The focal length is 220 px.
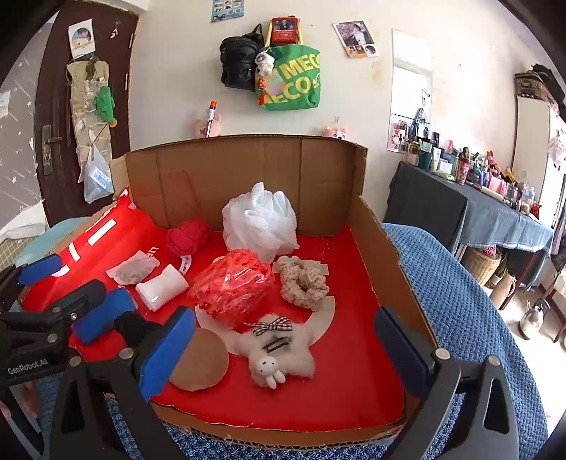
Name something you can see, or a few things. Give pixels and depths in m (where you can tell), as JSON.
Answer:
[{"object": "white roll", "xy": [163, 287], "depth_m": 0.180}, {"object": "brown door", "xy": [53, 124]}, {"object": "red knit ball", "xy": [187, 239], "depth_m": 0.245}, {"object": "cardboard box", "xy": [385, 247], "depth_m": 0.159}, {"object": "white mesh puff", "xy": [260, 220]}, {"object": "blue knit blanket", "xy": [460, 301], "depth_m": 0.192}]

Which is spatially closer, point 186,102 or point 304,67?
point 304,67

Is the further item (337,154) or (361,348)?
(337,154)

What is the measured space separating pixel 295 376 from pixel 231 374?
0.152 feet

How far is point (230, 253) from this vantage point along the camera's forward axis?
180 mm

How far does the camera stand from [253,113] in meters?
1.06

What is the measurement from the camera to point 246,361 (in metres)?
0.14

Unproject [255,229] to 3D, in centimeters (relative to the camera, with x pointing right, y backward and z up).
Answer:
(-3.0, -22.9, 1.8)

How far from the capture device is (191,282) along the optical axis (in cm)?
21.5

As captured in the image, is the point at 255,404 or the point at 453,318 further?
the point at 453,318

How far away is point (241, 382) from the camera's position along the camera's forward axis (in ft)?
0.42

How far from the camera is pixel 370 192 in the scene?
1.27m

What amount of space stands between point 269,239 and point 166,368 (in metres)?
0.17

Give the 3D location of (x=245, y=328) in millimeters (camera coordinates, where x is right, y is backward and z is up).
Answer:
(-32, -172, -70)

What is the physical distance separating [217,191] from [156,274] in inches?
5.44

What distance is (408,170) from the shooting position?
1029 mm

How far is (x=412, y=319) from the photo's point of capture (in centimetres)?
10.6

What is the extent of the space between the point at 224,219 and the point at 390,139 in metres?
1.25
